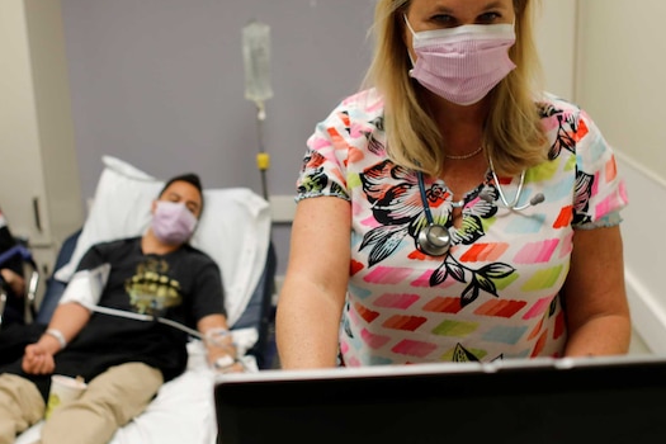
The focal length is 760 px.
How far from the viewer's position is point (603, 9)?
2565 mm

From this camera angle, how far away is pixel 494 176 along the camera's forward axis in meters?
1.15

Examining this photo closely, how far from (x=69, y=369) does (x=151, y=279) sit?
48 centimetres

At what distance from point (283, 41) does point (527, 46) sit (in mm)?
2451

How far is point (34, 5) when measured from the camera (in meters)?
3.29

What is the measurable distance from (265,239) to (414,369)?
8.83ft

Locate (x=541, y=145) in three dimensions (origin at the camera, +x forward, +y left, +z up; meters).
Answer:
(1.16, -0.31, 0.12)

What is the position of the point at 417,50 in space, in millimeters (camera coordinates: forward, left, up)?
(1136, -125, 254)

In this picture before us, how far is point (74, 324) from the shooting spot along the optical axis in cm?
272

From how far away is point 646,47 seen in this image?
2108mm

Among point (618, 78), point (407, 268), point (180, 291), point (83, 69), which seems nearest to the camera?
point (407, 268)

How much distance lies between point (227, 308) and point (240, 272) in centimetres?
18

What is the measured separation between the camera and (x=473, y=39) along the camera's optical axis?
3.66 feet

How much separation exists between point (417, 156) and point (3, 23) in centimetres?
265

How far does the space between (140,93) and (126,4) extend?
1.36 feet

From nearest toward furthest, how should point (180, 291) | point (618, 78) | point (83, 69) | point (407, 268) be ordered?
point (407, 268) < point (618, 78) < point (180, 291) < point (83, 69)

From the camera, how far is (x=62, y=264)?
127 inches

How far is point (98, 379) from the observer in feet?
7.98

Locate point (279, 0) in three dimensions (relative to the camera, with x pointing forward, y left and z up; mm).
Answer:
(3519, 248, 1020)

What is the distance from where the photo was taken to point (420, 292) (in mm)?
1123

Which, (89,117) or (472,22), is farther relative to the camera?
(89,117)

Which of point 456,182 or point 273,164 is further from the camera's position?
point 273,164

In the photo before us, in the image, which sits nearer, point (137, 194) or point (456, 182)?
point (456, 182)
